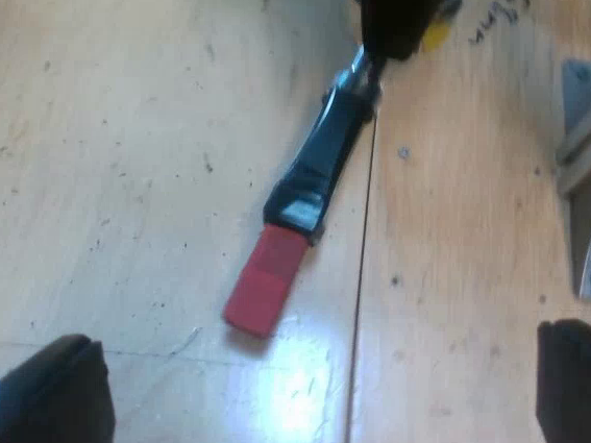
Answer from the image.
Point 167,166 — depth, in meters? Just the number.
0.32

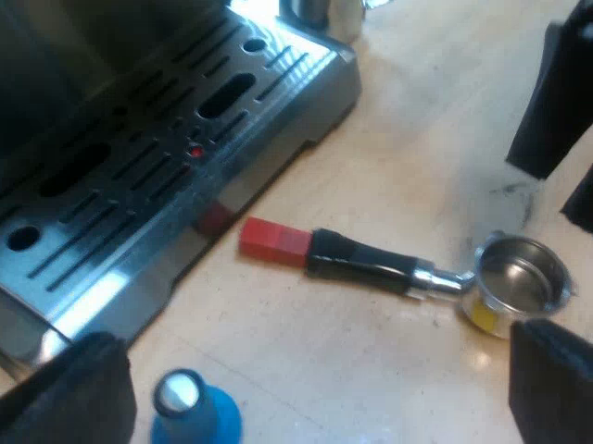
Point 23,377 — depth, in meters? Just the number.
0.32

